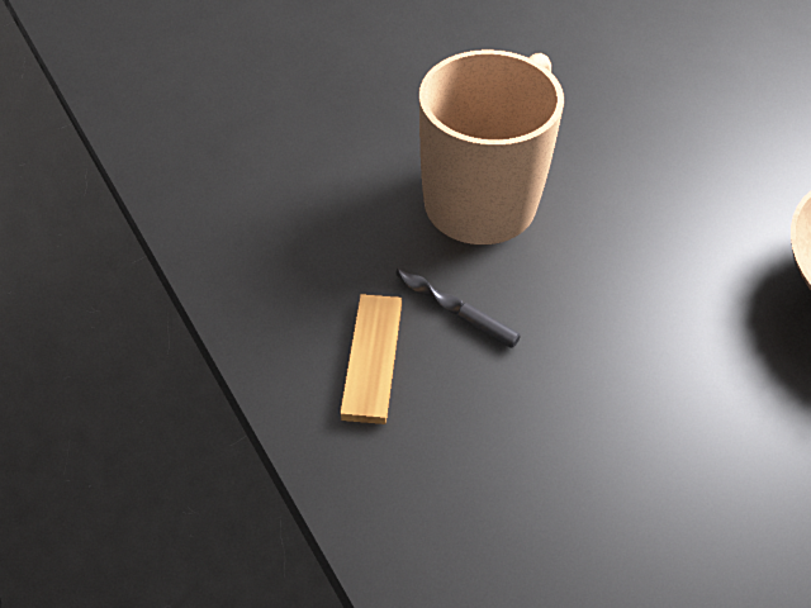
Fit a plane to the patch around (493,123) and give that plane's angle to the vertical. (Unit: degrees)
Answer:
Approximately 3°.
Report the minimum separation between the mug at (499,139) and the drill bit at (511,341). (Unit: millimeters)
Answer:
Approximately 34 mm.
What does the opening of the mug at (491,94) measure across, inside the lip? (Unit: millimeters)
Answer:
Approximately 64 mm.
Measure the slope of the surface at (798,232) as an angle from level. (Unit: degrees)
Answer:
Approximately 52°.
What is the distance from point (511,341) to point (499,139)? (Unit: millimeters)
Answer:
Approximately 96 mm.
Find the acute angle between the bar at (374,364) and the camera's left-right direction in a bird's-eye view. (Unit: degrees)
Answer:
Approximately 84°.
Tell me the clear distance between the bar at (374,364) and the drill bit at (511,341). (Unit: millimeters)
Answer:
Approximately 10 mm.
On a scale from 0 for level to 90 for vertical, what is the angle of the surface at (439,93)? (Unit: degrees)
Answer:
Approximately 90°.
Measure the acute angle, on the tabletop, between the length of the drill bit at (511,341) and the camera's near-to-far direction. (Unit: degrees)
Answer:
Approximately 53°.
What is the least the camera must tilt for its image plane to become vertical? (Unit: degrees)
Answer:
Approximately 55°.
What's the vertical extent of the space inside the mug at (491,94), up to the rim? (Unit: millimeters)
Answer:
Approximately 70 mm.
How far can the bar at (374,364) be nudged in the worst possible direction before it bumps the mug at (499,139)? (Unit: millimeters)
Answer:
Approximately 52 mm.
